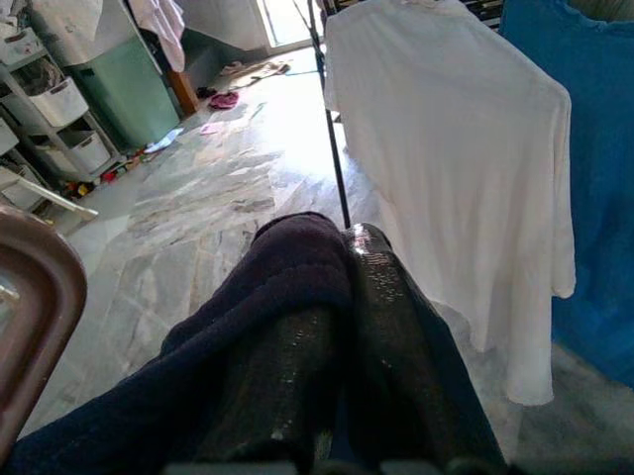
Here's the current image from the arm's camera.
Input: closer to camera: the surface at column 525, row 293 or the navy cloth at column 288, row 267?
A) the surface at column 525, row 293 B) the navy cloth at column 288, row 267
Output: B
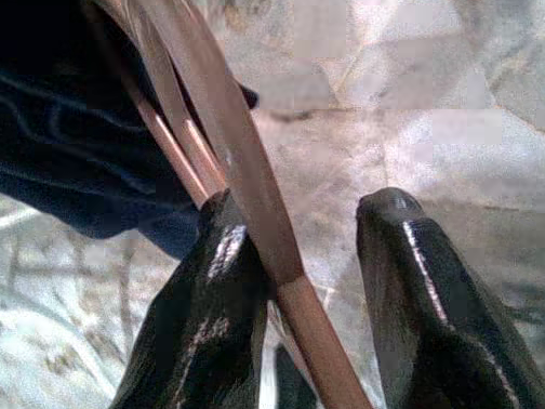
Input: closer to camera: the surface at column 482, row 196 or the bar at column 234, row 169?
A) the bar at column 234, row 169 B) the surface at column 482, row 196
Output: A
